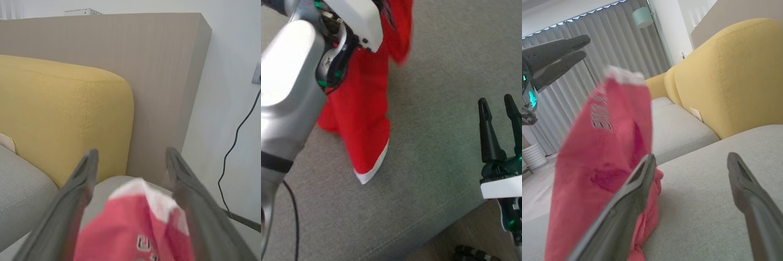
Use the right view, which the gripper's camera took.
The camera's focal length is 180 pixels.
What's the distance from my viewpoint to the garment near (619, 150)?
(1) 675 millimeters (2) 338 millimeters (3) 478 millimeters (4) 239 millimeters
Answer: (4) 239 millimeters
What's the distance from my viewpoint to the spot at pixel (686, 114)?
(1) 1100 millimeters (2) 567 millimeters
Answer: (1) 1100 millimeters
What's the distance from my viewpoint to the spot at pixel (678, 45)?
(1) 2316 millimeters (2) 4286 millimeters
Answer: (1) 2316 millimeters
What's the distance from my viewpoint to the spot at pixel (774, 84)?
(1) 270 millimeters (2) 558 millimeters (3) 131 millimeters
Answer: (2) 558 millimeters
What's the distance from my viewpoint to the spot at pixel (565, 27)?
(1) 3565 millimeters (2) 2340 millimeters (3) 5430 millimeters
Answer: (1) 3565 millimeters
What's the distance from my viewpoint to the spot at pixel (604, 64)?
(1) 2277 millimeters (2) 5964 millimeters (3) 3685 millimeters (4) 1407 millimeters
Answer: (3) 3685 millimeters
